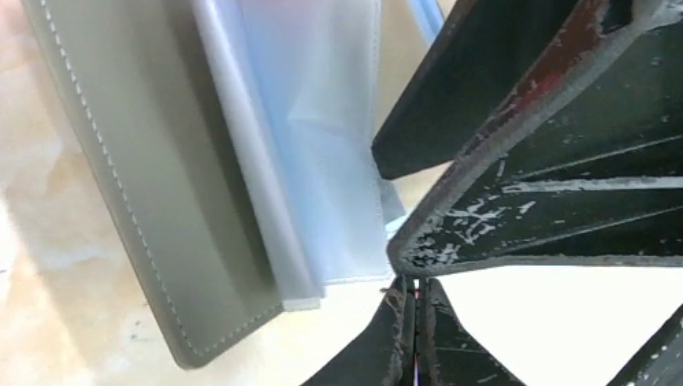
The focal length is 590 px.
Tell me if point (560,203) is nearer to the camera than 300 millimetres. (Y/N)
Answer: Y.
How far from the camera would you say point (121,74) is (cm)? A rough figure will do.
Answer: That's 16 centimetres.
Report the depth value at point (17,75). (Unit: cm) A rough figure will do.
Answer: 18 centimetres, roughly.
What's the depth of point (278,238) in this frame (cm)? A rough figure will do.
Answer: Close to 16 centimetres.
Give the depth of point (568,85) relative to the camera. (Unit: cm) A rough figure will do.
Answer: 10 centimetres or so.
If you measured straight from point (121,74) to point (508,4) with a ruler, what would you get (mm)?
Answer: roughly 99 millimetres
